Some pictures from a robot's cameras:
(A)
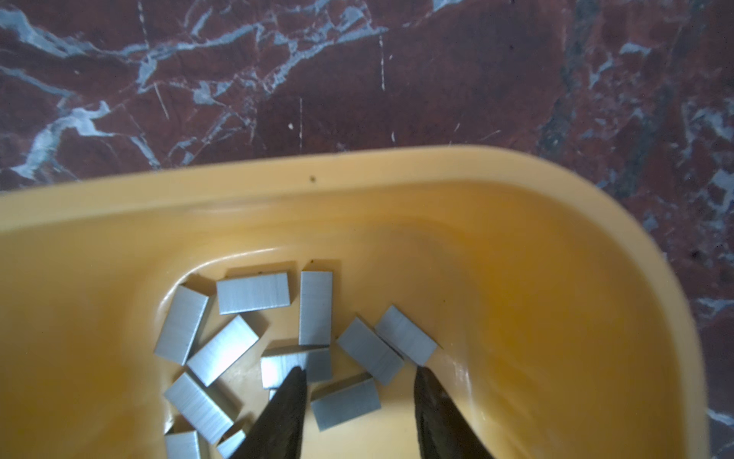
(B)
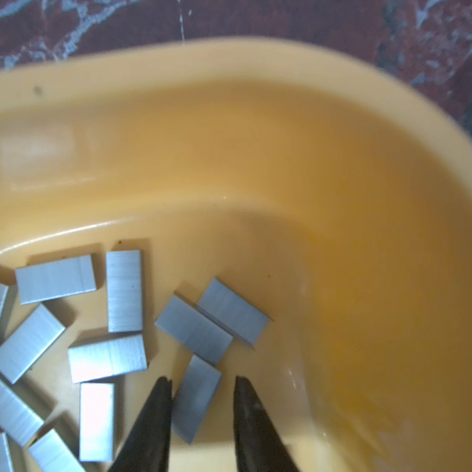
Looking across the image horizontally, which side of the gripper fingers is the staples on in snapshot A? left
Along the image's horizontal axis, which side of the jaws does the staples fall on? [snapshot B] left
